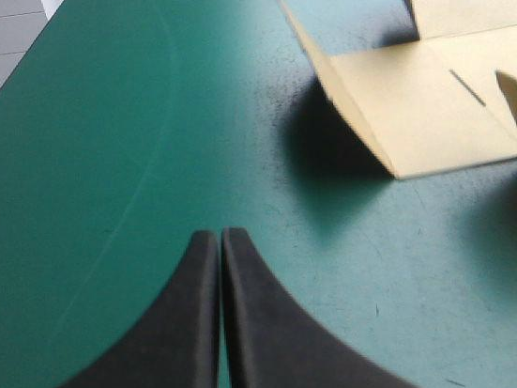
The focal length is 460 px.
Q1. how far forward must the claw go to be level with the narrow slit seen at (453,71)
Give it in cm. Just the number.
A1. 34.7

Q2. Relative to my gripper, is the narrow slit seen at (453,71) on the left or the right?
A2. right

